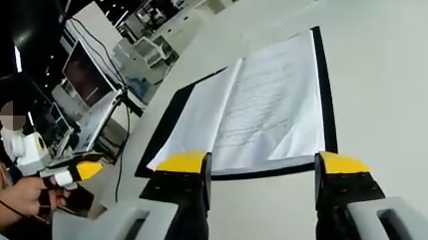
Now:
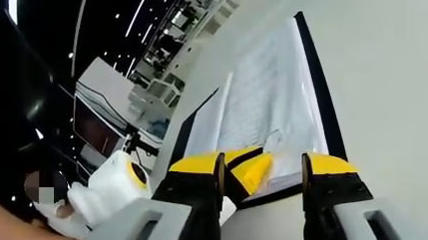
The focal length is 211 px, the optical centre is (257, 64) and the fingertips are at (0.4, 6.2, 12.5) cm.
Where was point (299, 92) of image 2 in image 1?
[309, 96]
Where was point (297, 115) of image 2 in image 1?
[305, 114]
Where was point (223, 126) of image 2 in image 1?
[229, 106]
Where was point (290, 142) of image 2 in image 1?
[296, 134]
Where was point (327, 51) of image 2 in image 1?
[337, 69]
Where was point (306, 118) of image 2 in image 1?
[312, 118]
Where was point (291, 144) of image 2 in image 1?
[296, 135]
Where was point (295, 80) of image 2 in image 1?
[306, 85]
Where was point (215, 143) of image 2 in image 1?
[219, 119]
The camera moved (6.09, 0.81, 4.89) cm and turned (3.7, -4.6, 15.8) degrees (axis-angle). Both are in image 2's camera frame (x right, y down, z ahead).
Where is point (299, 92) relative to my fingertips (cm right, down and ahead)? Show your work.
In image 1: (309, 96)
Lens distortion: small
Without the rotation = (309, 96) rotated by (-3.7, 4.6, -15.8) degrees = (337, 93)
Disparity in x = 337 - 299 = 38 px
Pixels from centre = 337 - 257 = 80 px
Depth = (focal length * move right - pixels from centre * move ahead) / disparity = (211 * 6.09 - 80 * 4.89) / 38 = (1284.99 - 391.2) / 38 = 893.79 / 38 = 23.5 cm
Right of the camera ≈ 4.8 cm
Down from the camera ≈ 3.2 cm
From the fingertips = (right, down, depth) - fingertips = (4.8, 3.2, 23.5) - (0.4, 6.2, 12.5) = (4.4, -3.0, 11.0) cm
Between the fingers? no
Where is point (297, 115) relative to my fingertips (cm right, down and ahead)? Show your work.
In image 1: (305, 114)
Lens distortion: small
Without the rotation = (305, 114) rotated by (-3.7, 4.6, -15.8) degrees = (338, 112)
Disparity in x = 338 - 297 = 41 px
Pixels from centre = 338 - 257 = 81 px
Depth = (focal length * move right - pixels from centre * move ahead) / disparity = (211 * 6.09 - 81 * 4.89) / 41 = (1284.99 - 396.09) / 41 = 888.9 / 41 = 21.7 cm
Right of the camera ≈ 4.3 cm
Down from the camera ≈ 5.4 cm
From the fingertips = (right, down, depth) - fingertips = (4.3, 5.4, 21.7) - (0.4, 6.2, 12.5) = (3.9, -0.8, 9.2) cm
Between the fingers? no
